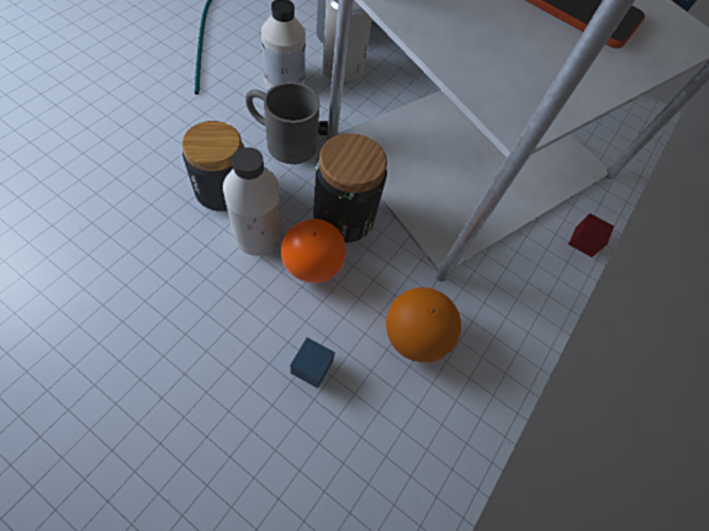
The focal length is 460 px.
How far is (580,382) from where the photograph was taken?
1.275 meters

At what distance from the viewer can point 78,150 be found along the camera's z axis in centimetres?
59.5

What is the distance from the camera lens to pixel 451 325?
46.7 centimetres

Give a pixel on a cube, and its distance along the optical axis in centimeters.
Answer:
(312, 362), 46.8 centimeters

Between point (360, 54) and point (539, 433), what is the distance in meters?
1.034

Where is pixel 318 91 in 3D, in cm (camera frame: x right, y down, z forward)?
(-5.5, -26.6, 69.4)

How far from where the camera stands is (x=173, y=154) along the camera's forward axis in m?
0.610

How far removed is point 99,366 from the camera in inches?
18.73

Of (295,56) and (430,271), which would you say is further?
(295,56)

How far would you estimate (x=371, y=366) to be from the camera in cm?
50.8

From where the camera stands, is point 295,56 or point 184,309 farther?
point 295,56

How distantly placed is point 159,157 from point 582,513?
122.3 centimetres

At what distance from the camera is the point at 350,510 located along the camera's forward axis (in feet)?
1.449

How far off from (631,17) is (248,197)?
443 mm

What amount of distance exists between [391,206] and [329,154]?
14.5cm

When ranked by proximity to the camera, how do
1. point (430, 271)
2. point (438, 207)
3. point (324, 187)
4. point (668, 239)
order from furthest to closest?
1. point (668, 239)
2. point (438, 207)
3. point (430, 271)
4. point (324, 187)

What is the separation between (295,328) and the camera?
518mm

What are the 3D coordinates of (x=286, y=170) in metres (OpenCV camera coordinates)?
(-0.092, -0.129, 0.619)

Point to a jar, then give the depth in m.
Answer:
(349,184), 0.472 m

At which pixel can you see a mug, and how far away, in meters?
[285, 133], 0.573 meters
